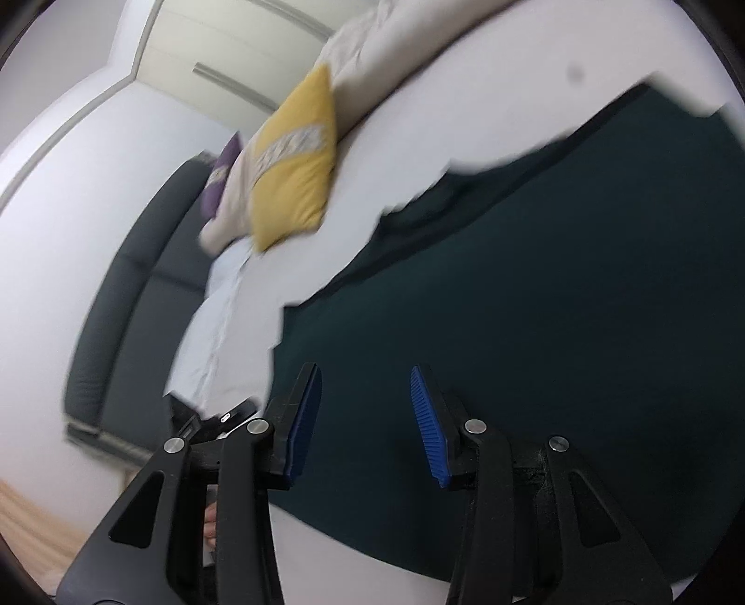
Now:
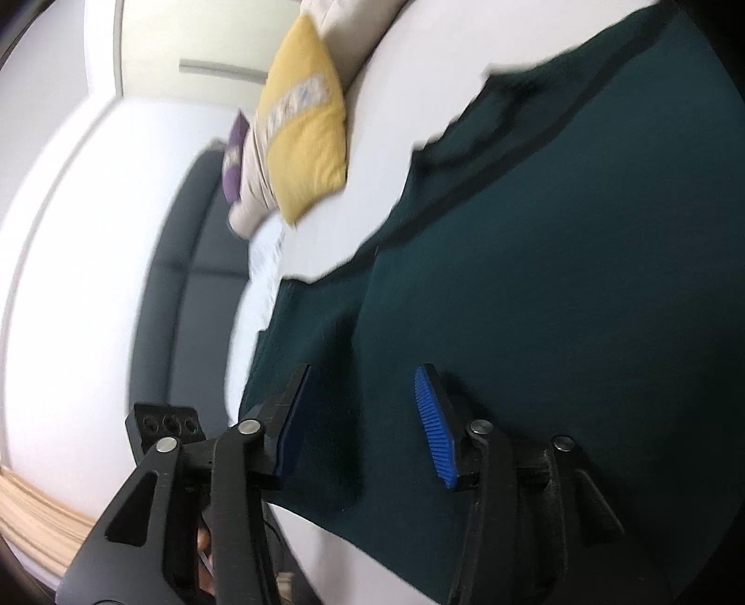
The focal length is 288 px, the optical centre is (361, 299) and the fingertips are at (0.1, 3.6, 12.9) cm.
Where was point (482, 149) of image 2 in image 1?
[428, 222]
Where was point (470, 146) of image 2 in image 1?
[420, 218]
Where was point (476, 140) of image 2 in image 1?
[425, 215]
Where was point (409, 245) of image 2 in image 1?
[365, 282]
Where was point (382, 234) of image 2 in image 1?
[346, 273]
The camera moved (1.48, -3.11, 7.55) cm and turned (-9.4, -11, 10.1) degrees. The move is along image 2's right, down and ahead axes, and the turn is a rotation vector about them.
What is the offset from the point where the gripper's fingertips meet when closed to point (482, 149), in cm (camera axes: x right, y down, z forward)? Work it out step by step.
In image 1: (428, 222)
Lens distortion: too large to triangulate
Depth ≈ 14.3 cm
Right of the camera ≈ 7.2 cm
Down from the camera ≈ -8.9 cm
From the fingertips = (right, down, depth) - fingertips = (7.2, -8.9, 14.3) - (0.1, 3.6, 12.9) = (7.1, -12.5, 1.4) cm
Between the fingers? no
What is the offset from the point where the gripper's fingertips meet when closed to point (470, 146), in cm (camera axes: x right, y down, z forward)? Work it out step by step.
In image 1: (420, 218)
Lens distortion: too large to triangulate
Depth ≈ 15.1 cm
Right of the camera ≈ 6.7 cm
Down from the camera ≈ -9.5 cm
From the fingertips = (right, down, depth) - fingertips = (6.7, -9.5, 15.1) - (0.1, 3.6, 12.9) = (6.6, -13.1, 2.2) cm
Between the fingers? no
